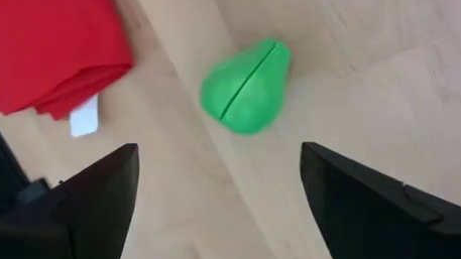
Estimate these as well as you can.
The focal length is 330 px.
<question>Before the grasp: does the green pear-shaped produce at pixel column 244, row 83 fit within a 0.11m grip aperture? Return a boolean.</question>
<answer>true</answer>
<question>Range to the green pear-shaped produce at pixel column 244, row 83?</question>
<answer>18.2cm</answer>
